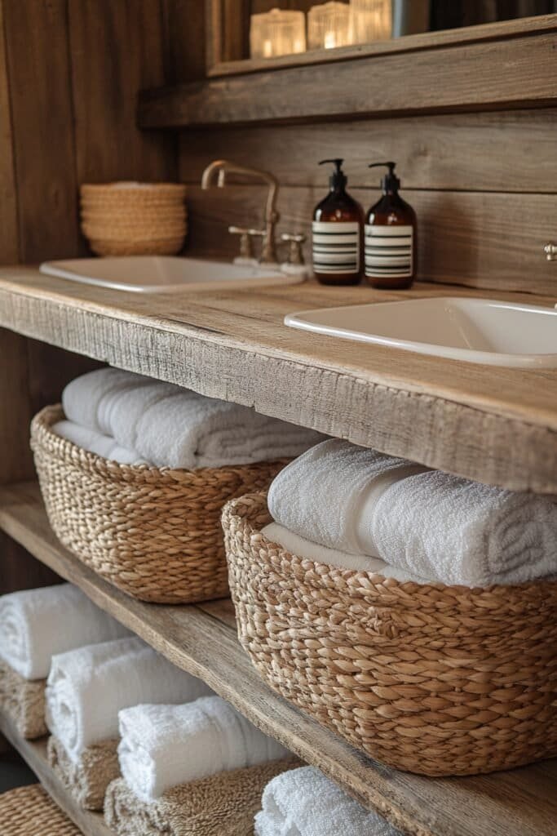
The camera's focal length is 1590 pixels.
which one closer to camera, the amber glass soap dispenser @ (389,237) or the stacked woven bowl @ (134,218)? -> amber glass soap dispenser
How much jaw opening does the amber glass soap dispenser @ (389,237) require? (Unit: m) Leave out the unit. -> 0.08
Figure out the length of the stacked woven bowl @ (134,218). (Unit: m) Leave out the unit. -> 0.20
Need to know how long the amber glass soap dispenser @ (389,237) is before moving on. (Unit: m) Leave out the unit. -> 0.19
